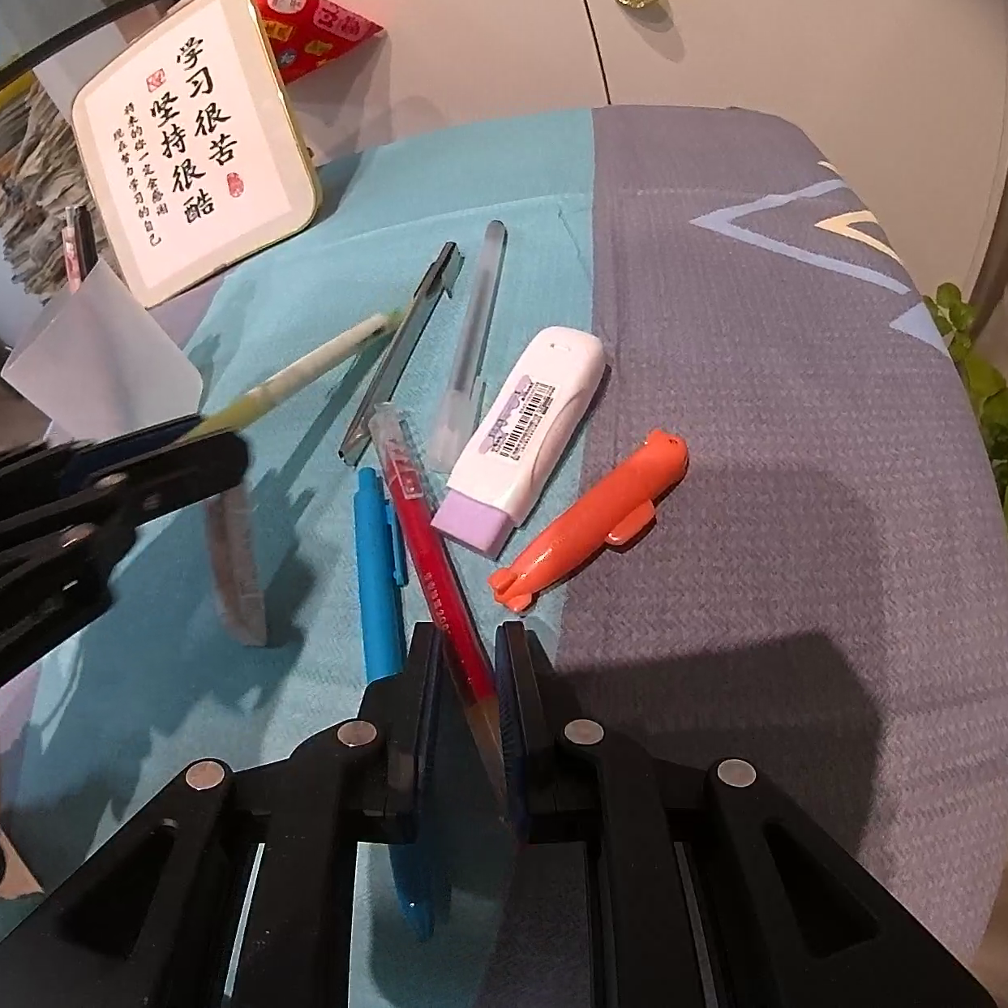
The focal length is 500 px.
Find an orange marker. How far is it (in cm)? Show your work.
Pixel: (615, 512)
Opposite edges: (575, 503), (612, 545)
Size in pixels = √((612 − 575)² + (545 − 503)²) = 56 px
Physical size ≈ 1.5 cm
Distance from the camera = focal length × physical size ÷ size in pixels = 500 × 1.5 ÷ 56 = 13.4 cm
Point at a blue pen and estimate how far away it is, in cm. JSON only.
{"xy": [380, 555], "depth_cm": 14.7}
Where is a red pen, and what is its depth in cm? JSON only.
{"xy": [402, 475], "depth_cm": 15.9}
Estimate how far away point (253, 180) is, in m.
0.278
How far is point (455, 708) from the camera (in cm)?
12.3
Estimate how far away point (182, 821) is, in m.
0.052
